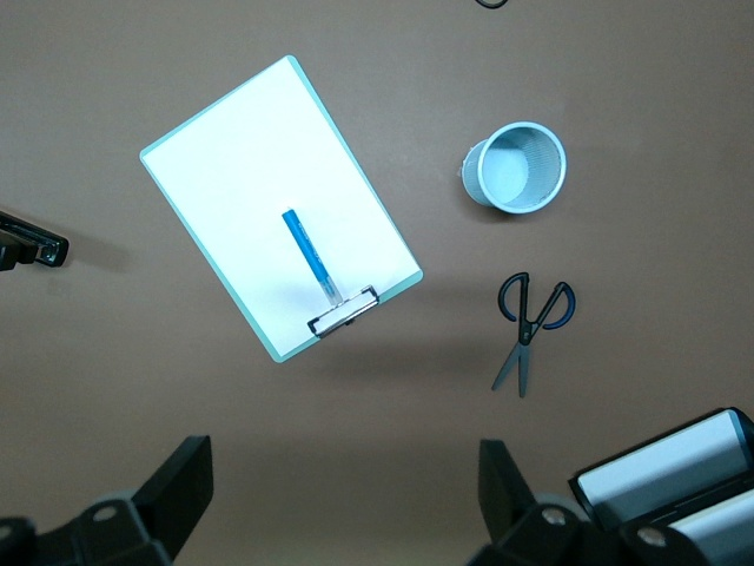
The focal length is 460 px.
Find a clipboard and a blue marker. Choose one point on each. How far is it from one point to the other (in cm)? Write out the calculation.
Clipboard: pixel (265, 152), depth ≈ 54.7 cm
Blue marker: pixel (295, 224), depth ≈ 54.6 cm
Offset in the image plane ≈ 9.4 cm
Depth offset = 54.7 − 54.6 = 0.1 cm
Total distance = √(offset in the image plane² + depth offset²) = √(9.4² + 0.1²) = 9.4 cm
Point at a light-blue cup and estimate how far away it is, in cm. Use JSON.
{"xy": [514, 170], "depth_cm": 54.7}
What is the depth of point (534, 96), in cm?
53.8
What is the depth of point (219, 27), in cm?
52.6
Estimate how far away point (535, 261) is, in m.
0.57
